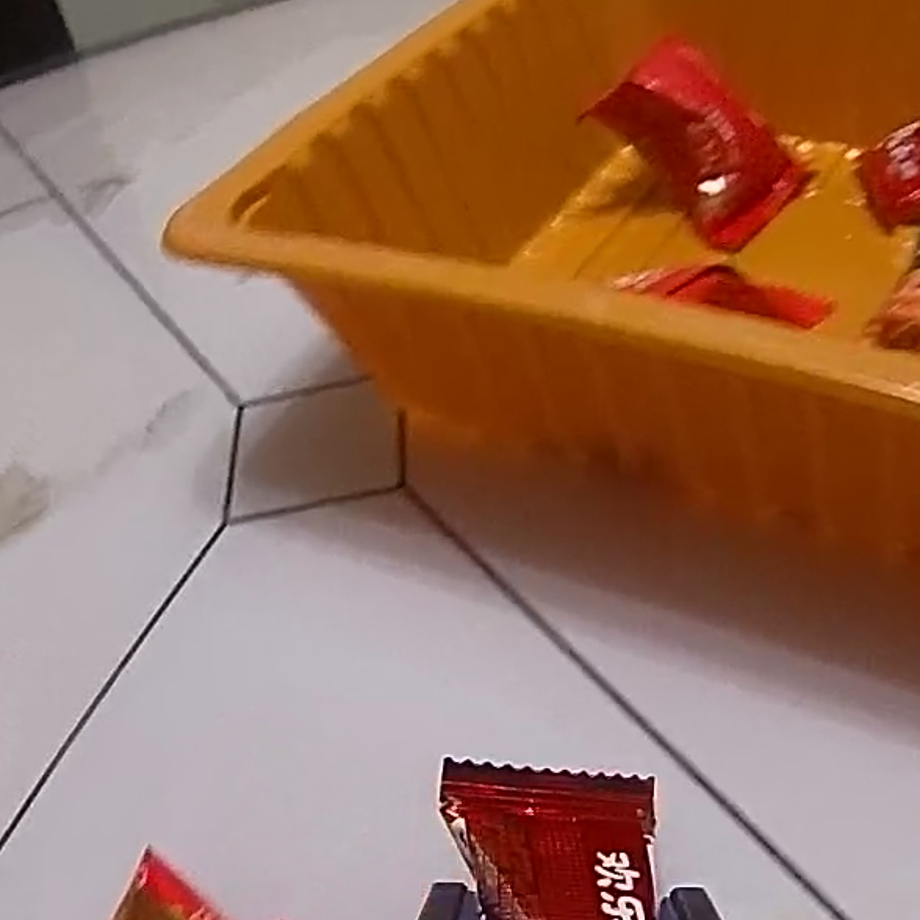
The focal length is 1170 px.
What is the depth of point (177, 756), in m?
0.23
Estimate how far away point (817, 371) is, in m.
0.18
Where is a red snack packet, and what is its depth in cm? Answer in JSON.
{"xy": [556, 848], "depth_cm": 14.0}
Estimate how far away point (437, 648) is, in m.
0.24
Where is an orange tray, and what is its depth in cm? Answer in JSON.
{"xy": [443, 205], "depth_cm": 29.7}
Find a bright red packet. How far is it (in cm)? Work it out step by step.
Pixel: (712, 276)
Edge pixels: (646, 270), (833, 310)
Size in the image = sqrt((833 - 646)**2 + (310 - 270)**2) = 191 px
Physical size ~ 4.6 cm
Distance = focal length * physical size / size in the image = 1170 * 4.6 / 191 = 28.2 cm
